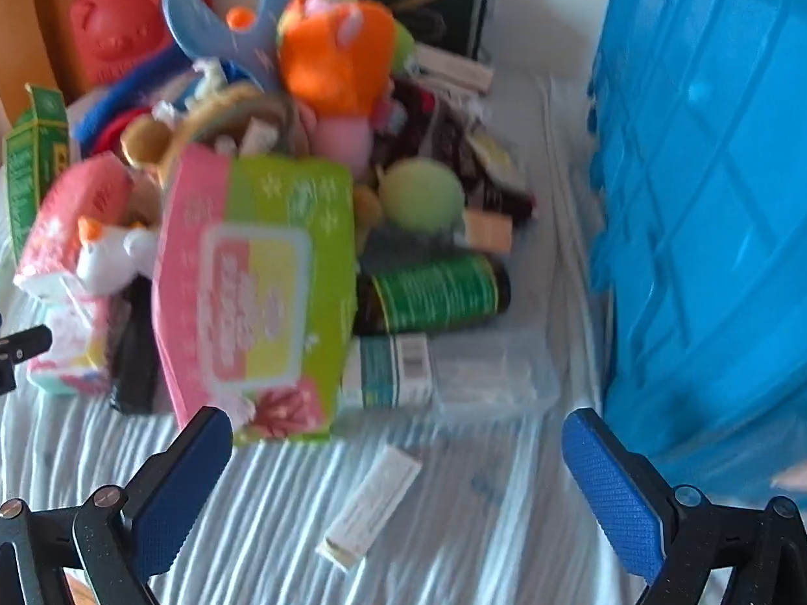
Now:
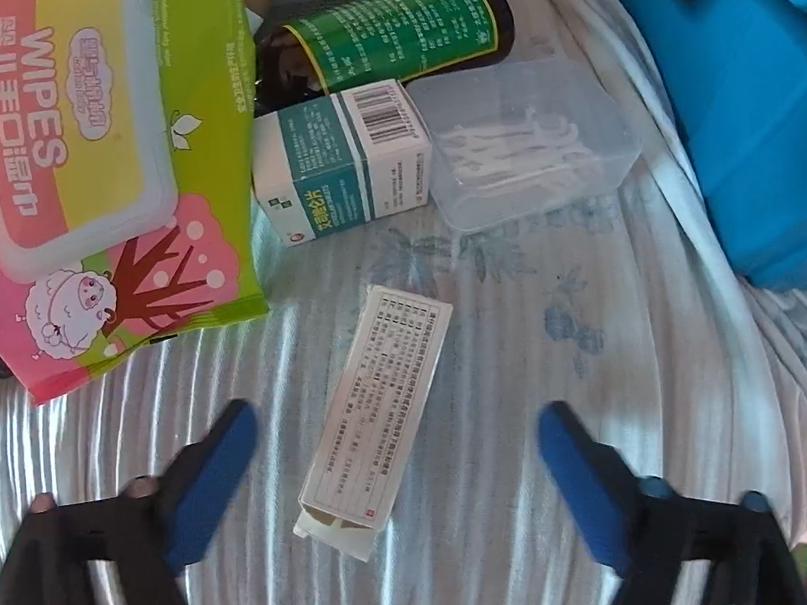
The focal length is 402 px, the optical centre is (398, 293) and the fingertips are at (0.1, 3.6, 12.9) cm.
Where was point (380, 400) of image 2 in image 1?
[376, 499]
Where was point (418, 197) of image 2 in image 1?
[423, 401]
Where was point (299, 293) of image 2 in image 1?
[347, 435]
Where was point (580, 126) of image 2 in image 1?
[533, 372]
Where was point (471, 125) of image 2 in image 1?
[465, 360]
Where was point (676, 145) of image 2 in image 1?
[594, 388]
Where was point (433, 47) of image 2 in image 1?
[454, 313]
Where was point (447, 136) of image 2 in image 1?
[449, 365]
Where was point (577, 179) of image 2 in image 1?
[516, 408]
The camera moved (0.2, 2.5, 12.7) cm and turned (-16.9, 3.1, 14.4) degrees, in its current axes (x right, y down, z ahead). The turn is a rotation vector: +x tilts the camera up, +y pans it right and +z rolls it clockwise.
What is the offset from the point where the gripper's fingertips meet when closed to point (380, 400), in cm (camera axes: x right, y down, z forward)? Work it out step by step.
In image 1: (376, 499)
Lens distortion: too large to triangulate
Depth by eye: about 11.1 cm
Right of the camera = (x - centre x) * depth / focal length = (380 - 398) * 11.1 / 402 = -0.5 cm
Down from the camera = (y - centre y) * depth / focal length = (400 - 293) * 11.1 / 402 = 3.0 cm
From the fingertips = (right, down, depth) - fingertips = (-0.5, 3.0, 11.1) - (0.1, 3.6, 12.9) = (-0.6, -0.6, -1.8) cm
Between the fingers? maybe
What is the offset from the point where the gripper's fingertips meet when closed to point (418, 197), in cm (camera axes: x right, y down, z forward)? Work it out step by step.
In image 1: (423, 401)
Lens distortion: too large to triangulate
Depth by eye: about 14.1 cm
Right of the camera = (x - centre x) * depth / focal length = (418 - 398) * 14.1 / 402 = 0.7 cm
Down from the camera = (y - centre y) * depth / focal length = (197 - 293) * 14.1 / 402 = -3.4 cm
From the fingertips = (right, down, depth) - fingertips = (0.7, -3.4, 14.1) - (0.1, 3.6, 12.9) = (0.6, -7.0, 1.2) cm
Between the fingers? no
